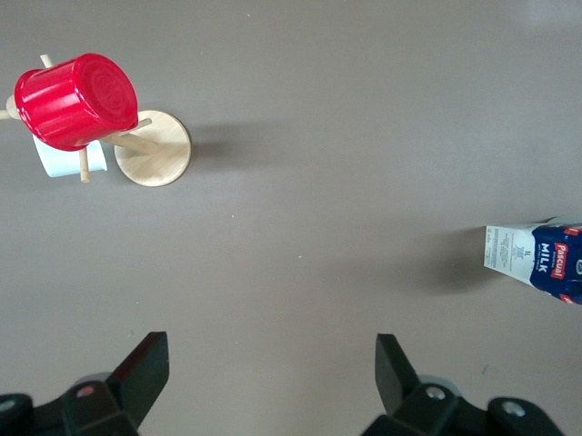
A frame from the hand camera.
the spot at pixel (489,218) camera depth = 59.4 cm
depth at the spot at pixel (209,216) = 59.6 cm
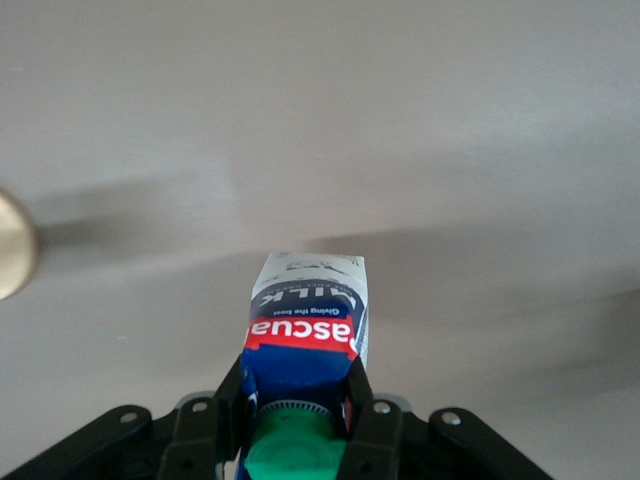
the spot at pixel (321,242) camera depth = 38.2 cm
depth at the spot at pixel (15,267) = 37.6 cm
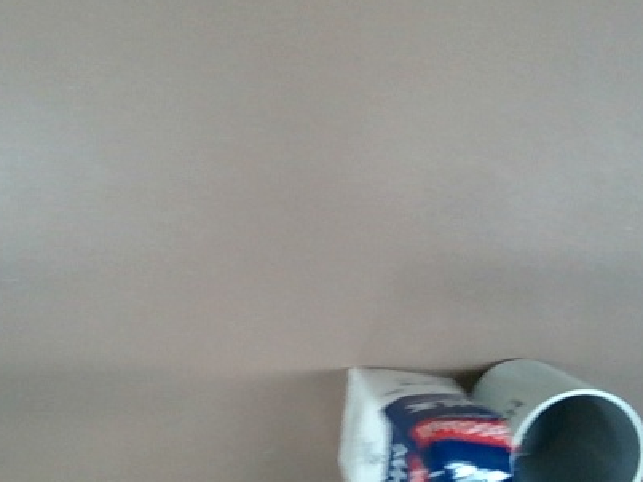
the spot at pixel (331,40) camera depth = 43.2 cm
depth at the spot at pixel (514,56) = 44.0 cm
